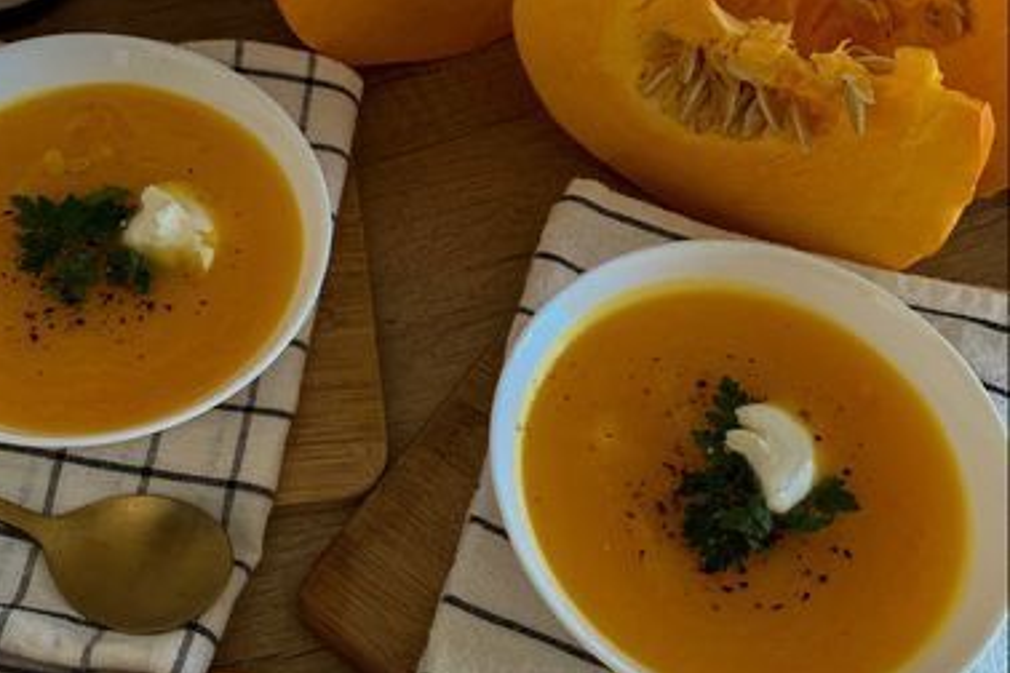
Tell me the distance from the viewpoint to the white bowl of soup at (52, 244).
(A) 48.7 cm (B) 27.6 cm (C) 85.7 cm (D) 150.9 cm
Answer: (C)
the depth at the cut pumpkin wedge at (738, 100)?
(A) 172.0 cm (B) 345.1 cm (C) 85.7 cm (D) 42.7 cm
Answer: (C)
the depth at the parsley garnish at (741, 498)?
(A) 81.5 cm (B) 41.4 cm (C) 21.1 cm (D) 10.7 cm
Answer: (A)
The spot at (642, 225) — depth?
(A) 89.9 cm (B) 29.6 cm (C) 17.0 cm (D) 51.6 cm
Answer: (A)
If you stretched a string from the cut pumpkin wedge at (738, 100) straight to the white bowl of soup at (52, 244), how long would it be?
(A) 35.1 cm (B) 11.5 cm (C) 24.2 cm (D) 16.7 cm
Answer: (C)
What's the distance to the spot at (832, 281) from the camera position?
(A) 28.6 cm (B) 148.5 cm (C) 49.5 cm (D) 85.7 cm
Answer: (D)
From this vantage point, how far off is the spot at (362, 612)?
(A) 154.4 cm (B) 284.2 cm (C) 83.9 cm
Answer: (C)
